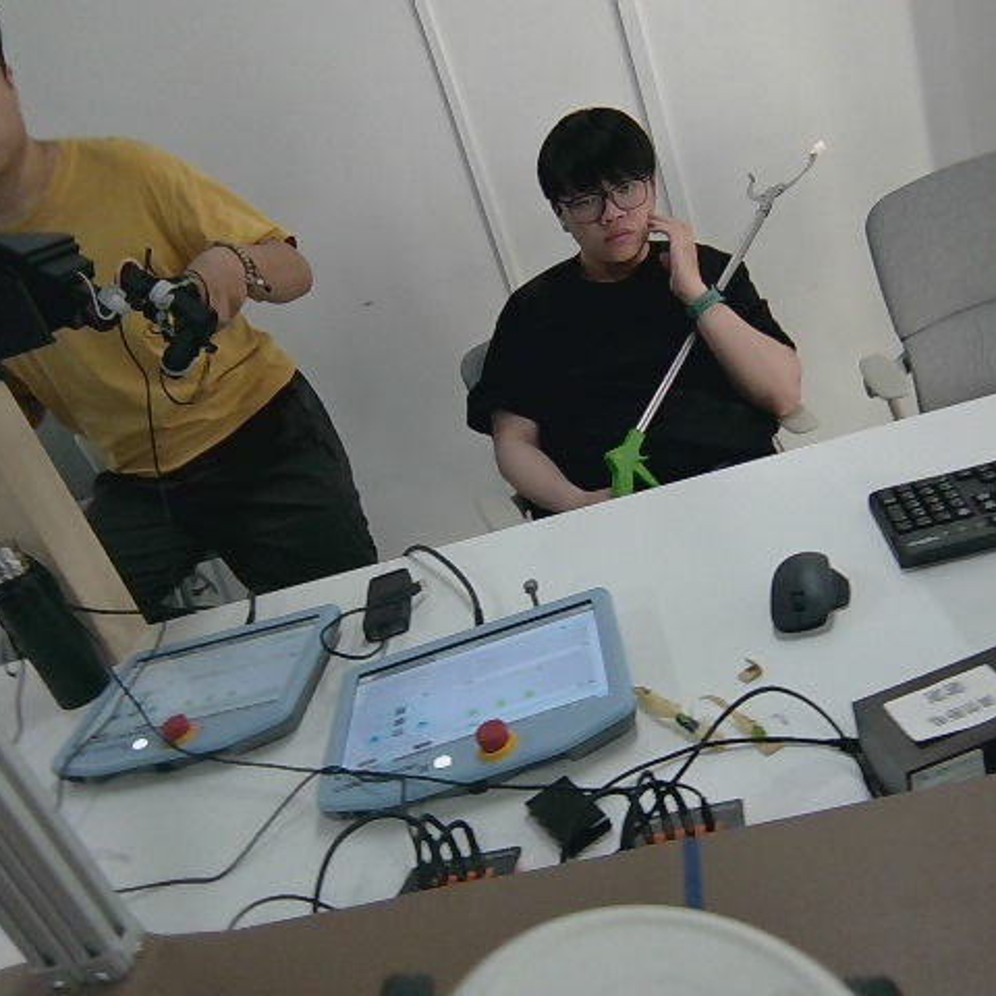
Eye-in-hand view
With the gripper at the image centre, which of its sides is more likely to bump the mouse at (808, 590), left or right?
Right.
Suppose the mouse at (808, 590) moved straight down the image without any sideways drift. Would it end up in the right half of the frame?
Yes.
